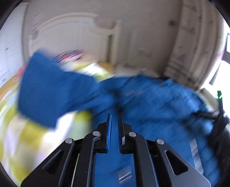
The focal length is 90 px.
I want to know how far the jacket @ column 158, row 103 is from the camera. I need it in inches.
9.6 in

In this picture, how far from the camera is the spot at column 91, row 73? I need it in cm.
37.7 cm

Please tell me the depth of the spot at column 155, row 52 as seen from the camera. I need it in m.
0.948 m

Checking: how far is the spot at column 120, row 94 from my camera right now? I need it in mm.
279 mm

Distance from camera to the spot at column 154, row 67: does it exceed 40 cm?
yes

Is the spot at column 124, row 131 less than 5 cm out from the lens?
no

